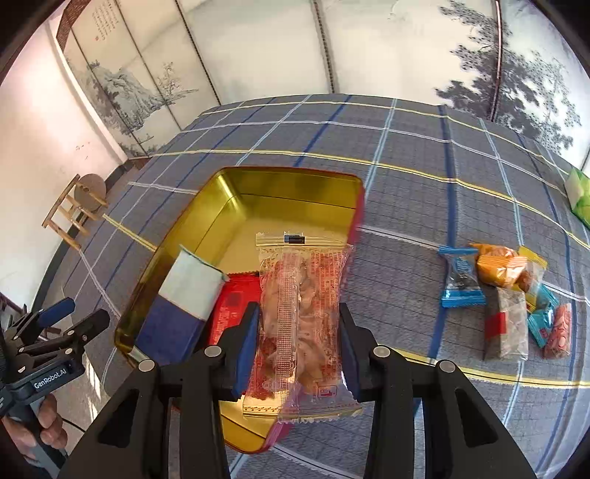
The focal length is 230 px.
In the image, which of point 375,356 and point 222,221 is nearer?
point 375,356

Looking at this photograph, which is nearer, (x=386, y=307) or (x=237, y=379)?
(x=237, y=379)

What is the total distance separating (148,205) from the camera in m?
0.35

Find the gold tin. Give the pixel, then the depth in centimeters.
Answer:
(295,192), 25.0 centimeters

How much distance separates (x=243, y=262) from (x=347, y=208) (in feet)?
0.41

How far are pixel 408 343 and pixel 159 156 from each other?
0.64 metres

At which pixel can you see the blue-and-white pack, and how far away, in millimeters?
(184, 306), 179 millimeters

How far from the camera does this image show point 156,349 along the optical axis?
0.16 meters

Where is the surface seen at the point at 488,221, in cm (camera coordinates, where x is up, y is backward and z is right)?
(3.2, -19.0, 22.1)

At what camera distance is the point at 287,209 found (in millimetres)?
258

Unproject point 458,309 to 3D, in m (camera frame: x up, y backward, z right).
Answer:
(-0.052, -0.155, 0.141)

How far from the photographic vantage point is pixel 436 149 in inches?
10.66

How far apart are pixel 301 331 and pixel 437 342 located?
0.414ft

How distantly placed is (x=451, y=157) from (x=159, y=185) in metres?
0.52

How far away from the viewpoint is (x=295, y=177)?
0.753 ft

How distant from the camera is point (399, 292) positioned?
0.586 ft

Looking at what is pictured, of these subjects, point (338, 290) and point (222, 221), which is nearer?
point (338, 290)

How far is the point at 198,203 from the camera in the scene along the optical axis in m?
0.24

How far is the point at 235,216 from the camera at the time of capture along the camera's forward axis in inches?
10.64
